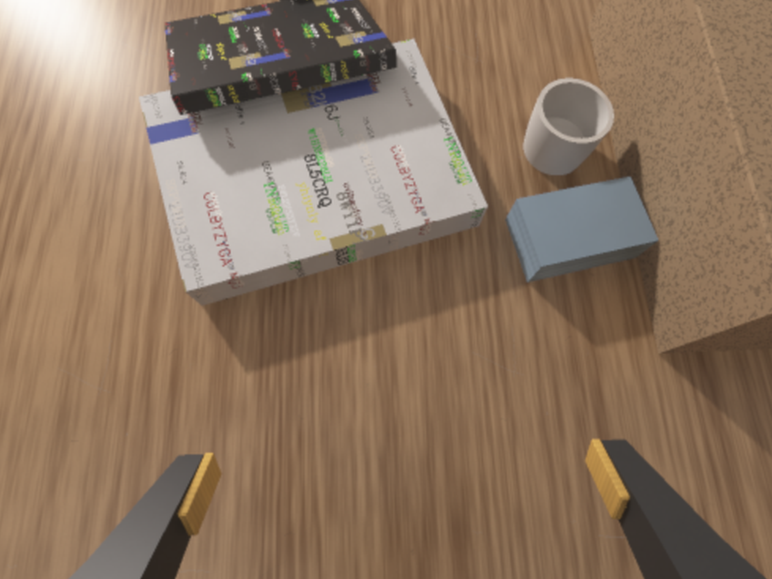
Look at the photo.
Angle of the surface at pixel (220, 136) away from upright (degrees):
90
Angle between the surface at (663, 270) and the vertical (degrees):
0
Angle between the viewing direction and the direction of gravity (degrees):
21
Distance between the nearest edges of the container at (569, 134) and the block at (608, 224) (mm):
17
